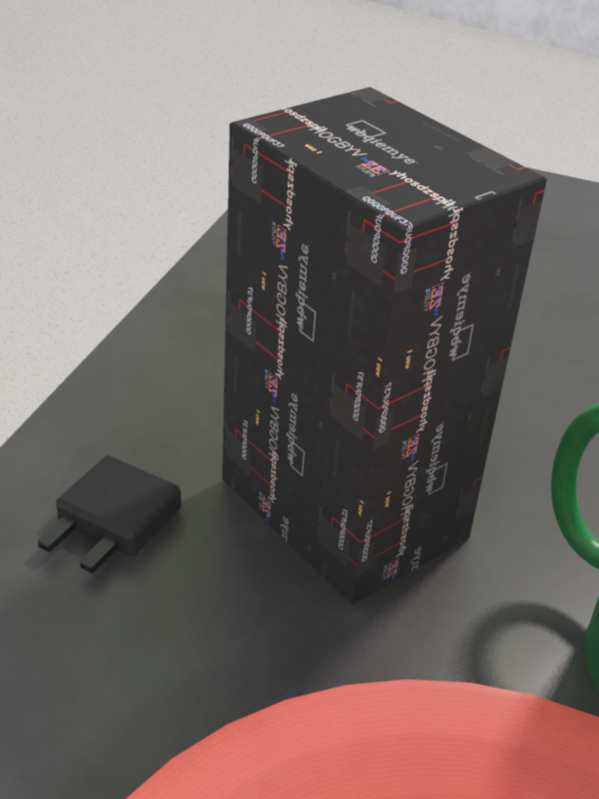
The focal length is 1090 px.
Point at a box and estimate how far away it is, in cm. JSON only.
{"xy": [368, 328], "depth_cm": 37.0}
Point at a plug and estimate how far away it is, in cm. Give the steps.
Location: (113, 510)
Edges: (62, 494), (151, 537)
Size in the image = √((151 − 62)² + (537 − 494)²) = 99 px
Real size ≈ 4.3 cm
Distance = focal length × real size ÷ size in the image = 1090 × 4.3 ÷ 99 = 47.3 cm
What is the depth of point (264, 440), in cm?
45.5
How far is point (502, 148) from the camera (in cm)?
276.2
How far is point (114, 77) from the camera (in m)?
2.980
